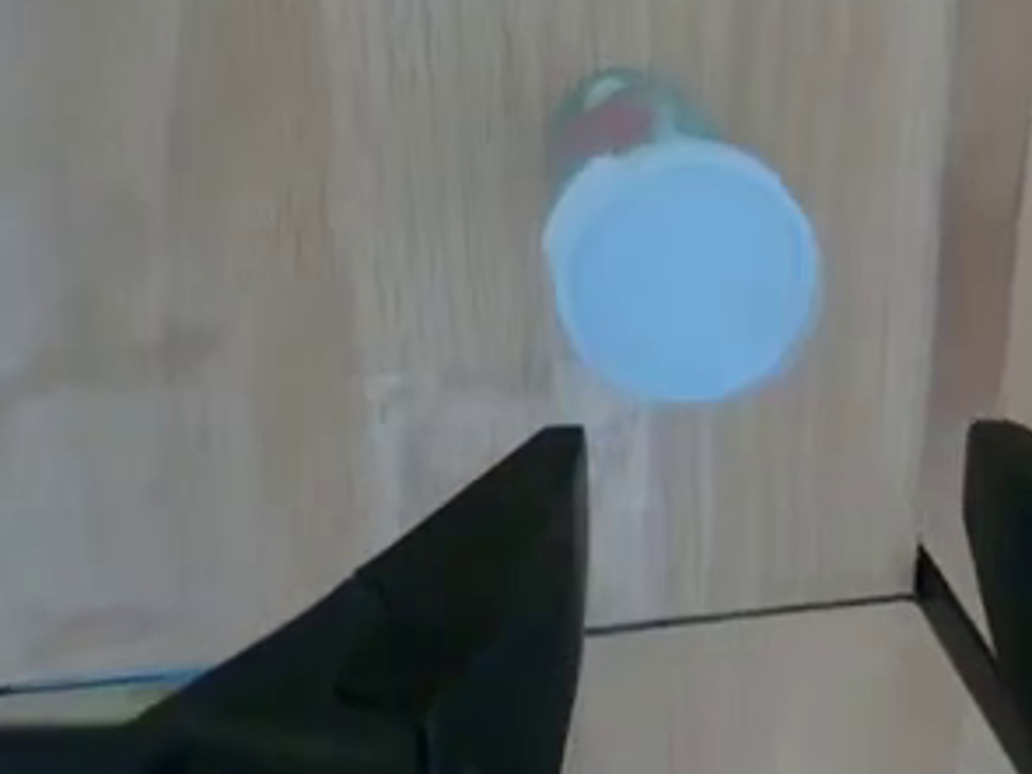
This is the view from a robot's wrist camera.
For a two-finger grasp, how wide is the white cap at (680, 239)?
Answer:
Roughly 2.6 centimetres.
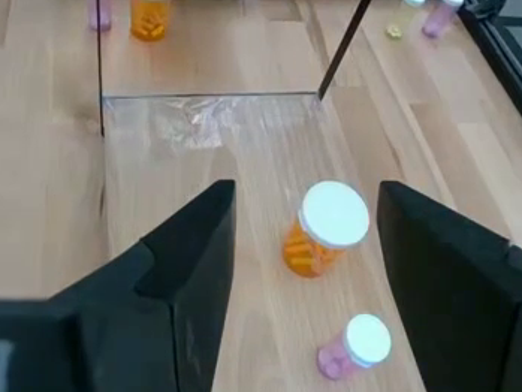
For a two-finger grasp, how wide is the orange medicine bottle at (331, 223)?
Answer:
Roughly 3.9 centimetres.
